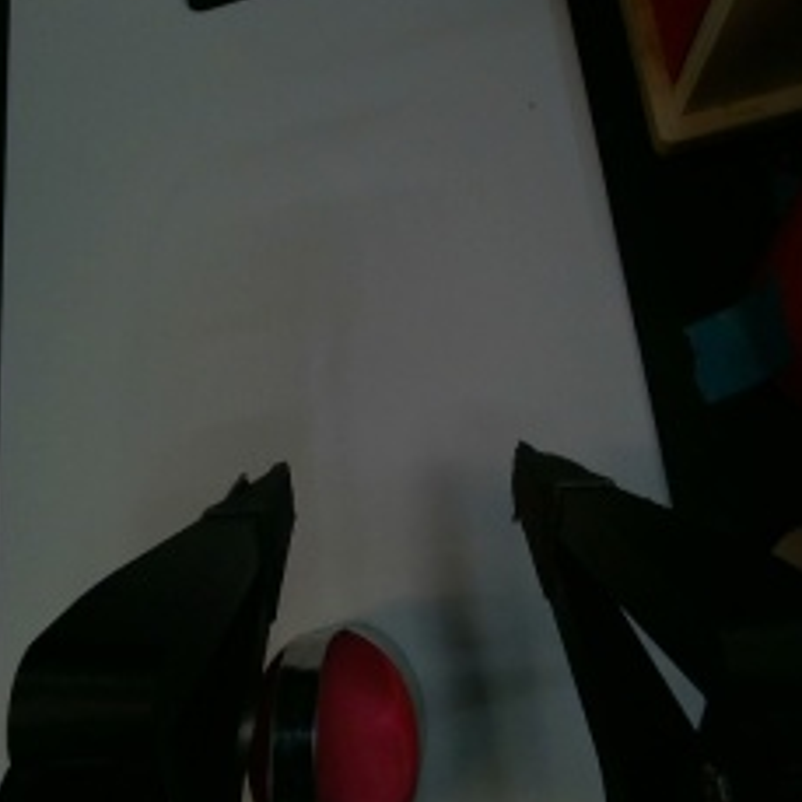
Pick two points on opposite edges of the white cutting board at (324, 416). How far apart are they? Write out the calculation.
True size ~ 25.3 cm
Edge pixels: (0, 407), (648, 425)
Size in pixels = sqrt((648 - 0)**2 + (425 - 407)**2) = 648 px
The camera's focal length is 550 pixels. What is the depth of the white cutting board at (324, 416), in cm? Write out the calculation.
Depth = focal length * true size / size in pixels = 550 * 25.3 / 648 = 21.5 cm
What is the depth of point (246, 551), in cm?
10.7
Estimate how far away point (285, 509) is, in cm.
14.0
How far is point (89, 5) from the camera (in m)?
0.262
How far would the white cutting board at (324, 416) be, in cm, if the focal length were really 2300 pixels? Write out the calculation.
Depth = focal length * true size / size in pixels = 2300 * 25.3 / 648 = 89.8 cm
